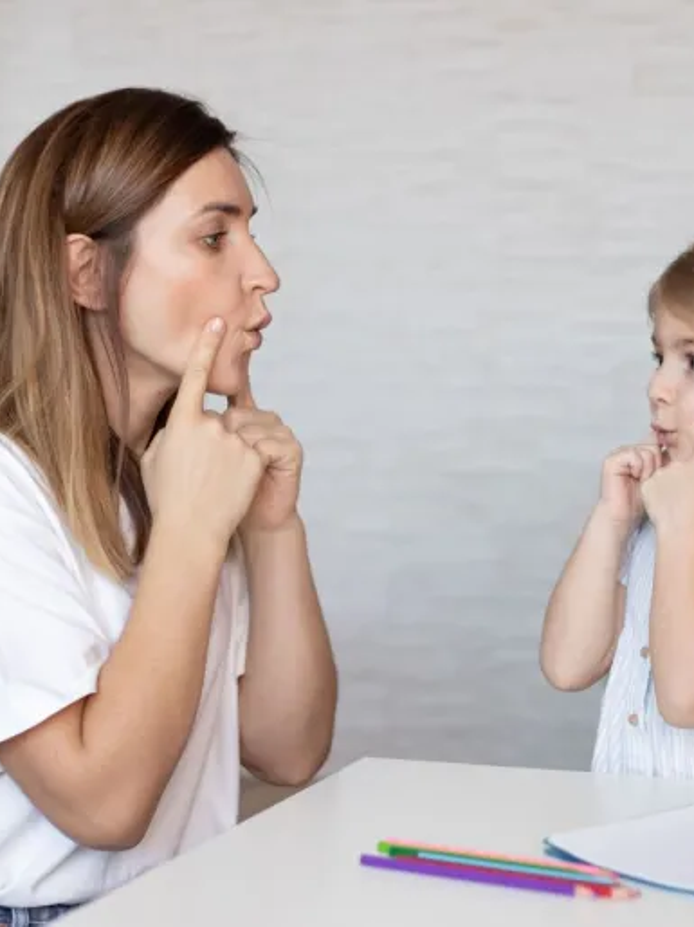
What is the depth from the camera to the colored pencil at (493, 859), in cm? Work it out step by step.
Edges: (376, 846), (611, 875)
Real size across the view ≈ 13.8 cm
Size in the image = √((611 - 376)² + (875 - 846)²) = 237 px
Focal length ≈ 1700 px
Depth = focal length · real size / size in the image = 1700 · 13.8 / 237 = 99.0 cm
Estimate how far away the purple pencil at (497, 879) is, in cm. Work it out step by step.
Edges: (360, 858), (632, 895)
Real size across the view ≈ 15.4 cm
Size in the image = √((632 - 360)² + (895 - 858)²) = 275 px
Depth = focal length · real size / size in the image = 1700 · 15.4 / 275 = 95.2 cm
